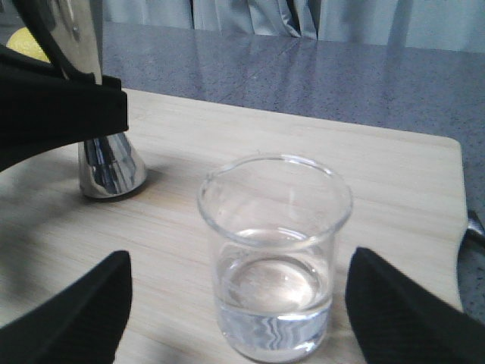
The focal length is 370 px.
**how far do the fingers have to go forward to get to the lemon seen at <20, 42>**
223 mm

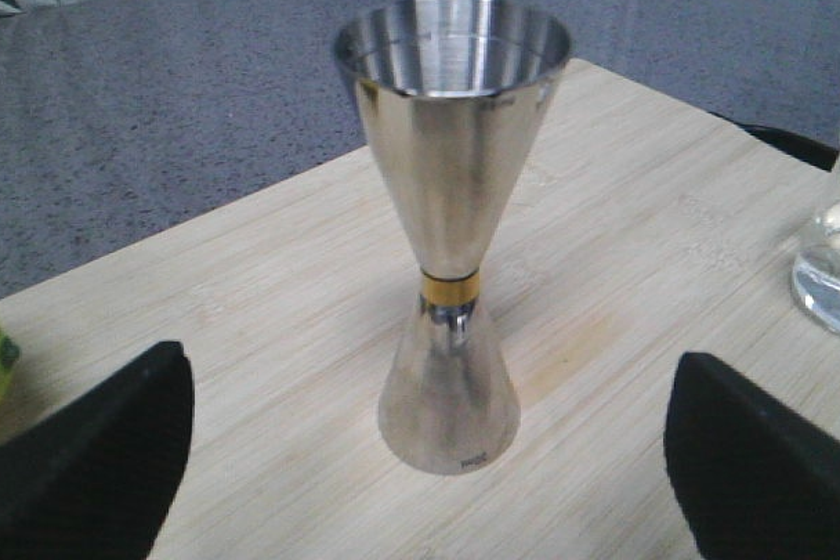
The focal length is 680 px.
**how far do the fingers have to go forward to get to the steel jigger seen at <452, 75>**
51 mm

